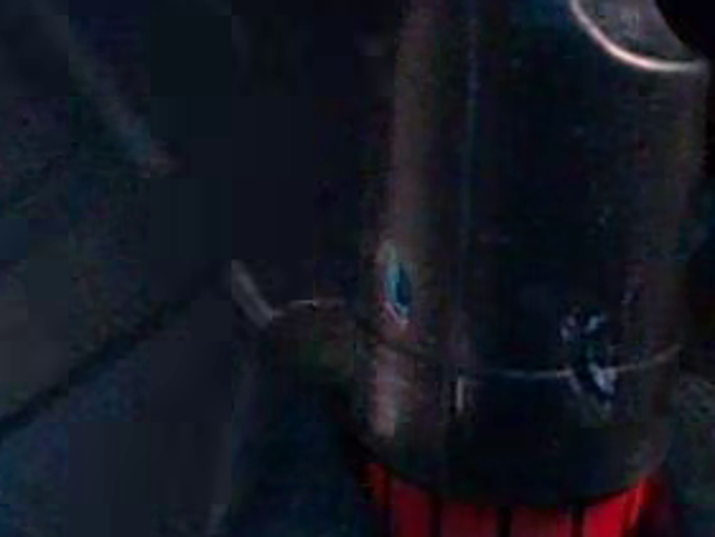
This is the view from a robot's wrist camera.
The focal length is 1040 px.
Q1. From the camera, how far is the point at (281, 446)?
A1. 2.9 in

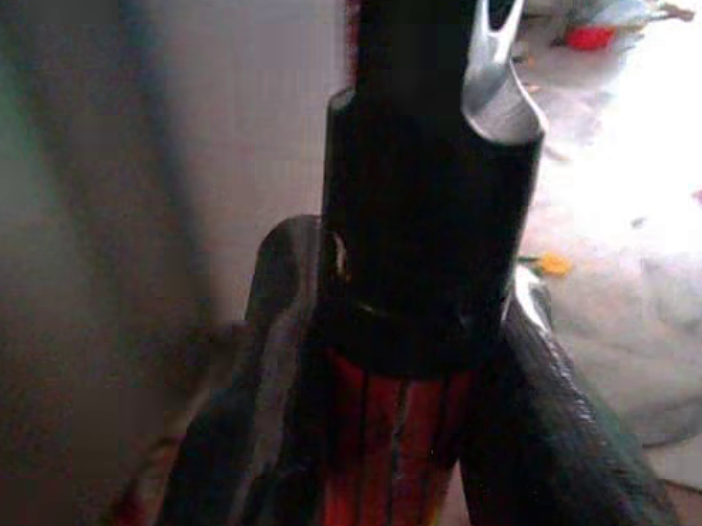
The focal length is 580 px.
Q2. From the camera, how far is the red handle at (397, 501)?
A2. 3.2 in

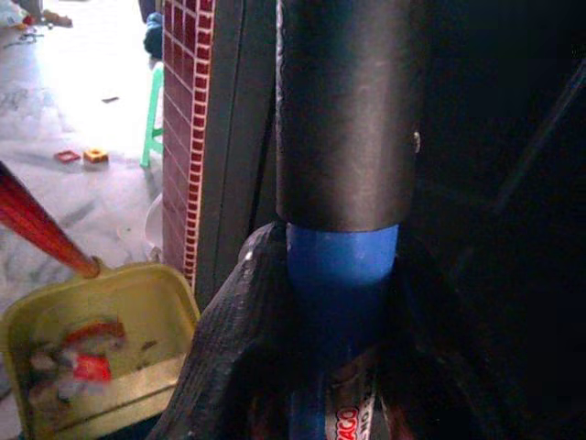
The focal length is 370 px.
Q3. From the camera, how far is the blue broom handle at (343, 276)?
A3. 2.5 in

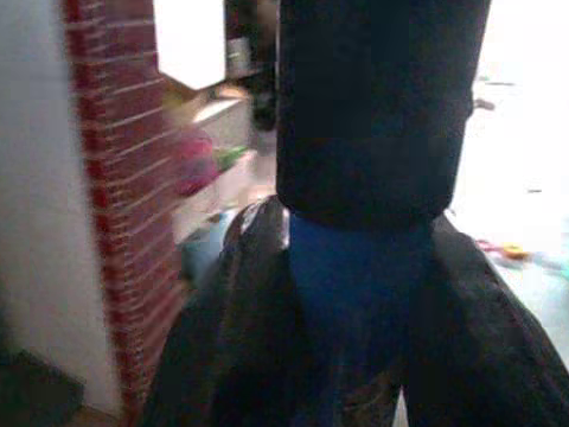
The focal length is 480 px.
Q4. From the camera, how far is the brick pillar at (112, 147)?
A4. 30.6 in

